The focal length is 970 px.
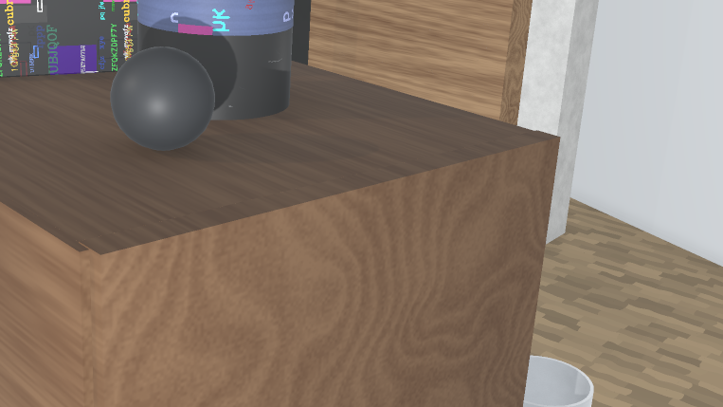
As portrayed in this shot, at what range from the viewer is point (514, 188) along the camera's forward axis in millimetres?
452

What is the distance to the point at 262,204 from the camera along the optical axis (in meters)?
0.352

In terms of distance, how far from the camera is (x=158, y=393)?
1.095ft

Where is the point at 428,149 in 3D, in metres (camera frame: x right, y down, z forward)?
(0.030, -0.024, 0.434)

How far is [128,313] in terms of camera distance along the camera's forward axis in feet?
1.032

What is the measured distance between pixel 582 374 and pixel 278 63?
1.800 feet

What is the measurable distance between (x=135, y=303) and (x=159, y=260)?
16 millimetres

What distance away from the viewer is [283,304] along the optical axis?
365 mm

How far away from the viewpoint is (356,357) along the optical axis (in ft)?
1.330

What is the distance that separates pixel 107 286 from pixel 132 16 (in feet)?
0.863

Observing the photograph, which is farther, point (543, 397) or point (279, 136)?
point (543, 397)

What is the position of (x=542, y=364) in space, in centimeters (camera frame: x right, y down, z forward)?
(17.2, 15.3, 93.0)

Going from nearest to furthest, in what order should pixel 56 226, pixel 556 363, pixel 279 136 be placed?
pixel 56 226
pixel 279 136
pixel 556 363

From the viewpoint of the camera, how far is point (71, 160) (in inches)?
15.21

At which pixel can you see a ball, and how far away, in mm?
(162, 98), 382 mm

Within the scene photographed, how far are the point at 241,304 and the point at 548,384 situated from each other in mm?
640

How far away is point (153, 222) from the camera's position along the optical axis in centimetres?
33.0

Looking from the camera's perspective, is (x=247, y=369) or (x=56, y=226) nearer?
(x=56, y=226)
